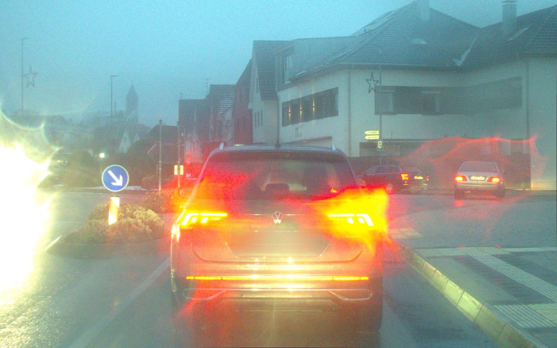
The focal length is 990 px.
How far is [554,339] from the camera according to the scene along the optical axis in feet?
24.4

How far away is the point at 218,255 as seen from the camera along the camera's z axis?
772 cm

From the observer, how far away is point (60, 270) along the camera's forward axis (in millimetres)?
12723

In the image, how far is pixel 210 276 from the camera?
25.3 feet

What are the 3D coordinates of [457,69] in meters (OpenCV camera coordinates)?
(11.11, -6.14, 60.93)

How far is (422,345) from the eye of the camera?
319 inches

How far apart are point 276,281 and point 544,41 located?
160 feet

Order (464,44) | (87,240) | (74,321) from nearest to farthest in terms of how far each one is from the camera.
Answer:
(74,321) < (87,240) < (464,44)

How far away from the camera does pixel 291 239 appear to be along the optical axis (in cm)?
776

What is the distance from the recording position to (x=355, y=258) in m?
7.72

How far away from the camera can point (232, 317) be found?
7650mm

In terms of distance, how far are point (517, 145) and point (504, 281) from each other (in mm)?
46240

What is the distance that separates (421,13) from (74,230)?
53.6m

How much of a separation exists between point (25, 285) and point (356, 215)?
5.21 m

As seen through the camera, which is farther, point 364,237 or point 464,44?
point 464,44

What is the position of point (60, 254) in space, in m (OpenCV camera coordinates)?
(-3.28, 1.26, 15.05)

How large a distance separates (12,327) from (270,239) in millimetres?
2721

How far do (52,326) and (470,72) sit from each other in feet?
180

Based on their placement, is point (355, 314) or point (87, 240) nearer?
point (355, 314)

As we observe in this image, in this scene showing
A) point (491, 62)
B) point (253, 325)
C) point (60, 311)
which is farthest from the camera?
point (491, 62)

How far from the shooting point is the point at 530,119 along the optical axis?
5453cm

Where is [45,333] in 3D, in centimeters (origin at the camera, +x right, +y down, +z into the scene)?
(-201, 141, 867)
